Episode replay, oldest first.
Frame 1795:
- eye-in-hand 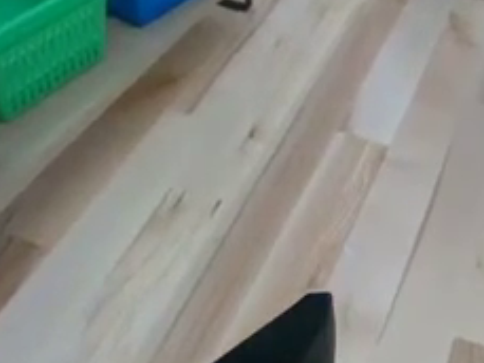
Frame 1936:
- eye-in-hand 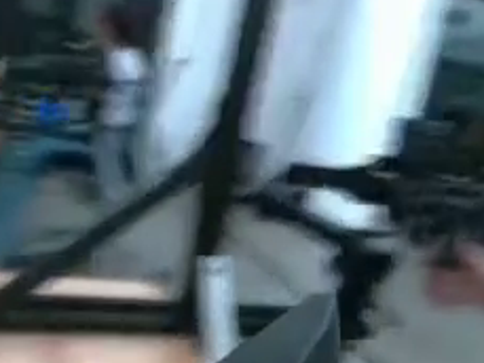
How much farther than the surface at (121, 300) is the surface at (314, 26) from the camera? 357.2cm
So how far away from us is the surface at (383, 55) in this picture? 426.2cm
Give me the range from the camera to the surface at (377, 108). 433.7cm
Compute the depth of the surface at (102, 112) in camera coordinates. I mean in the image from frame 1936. 284.9cm
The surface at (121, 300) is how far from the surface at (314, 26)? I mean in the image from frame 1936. 380.9cm
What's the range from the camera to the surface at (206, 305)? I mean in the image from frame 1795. 43.6cm
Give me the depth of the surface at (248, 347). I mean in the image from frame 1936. 8.4cm
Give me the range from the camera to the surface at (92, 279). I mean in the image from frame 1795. 45.4cm
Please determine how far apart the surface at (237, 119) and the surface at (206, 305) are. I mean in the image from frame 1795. 17.2cm
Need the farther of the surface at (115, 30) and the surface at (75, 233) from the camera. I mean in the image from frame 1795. the surface at (115, 30)
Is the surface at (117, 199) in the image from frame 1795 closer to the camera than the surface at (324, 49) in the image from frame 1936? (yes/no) yes
